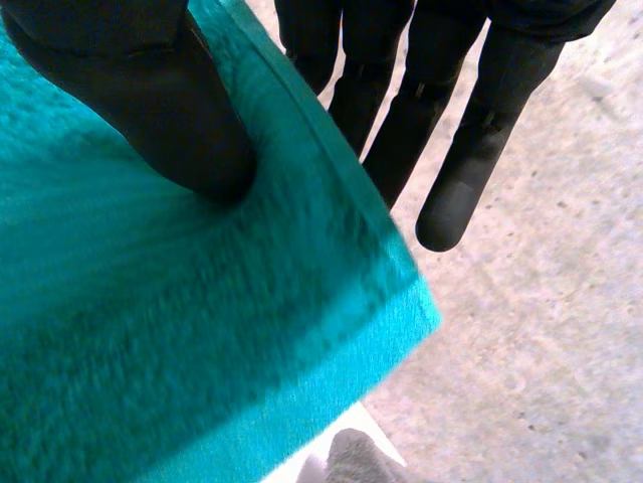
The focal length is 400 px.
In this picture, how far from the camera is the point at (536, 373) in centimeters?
54.2
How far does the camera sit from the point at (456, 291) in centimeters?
55.5
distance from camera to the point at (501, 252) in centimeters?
51.8
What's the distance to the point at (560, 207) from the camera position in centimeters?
47.8
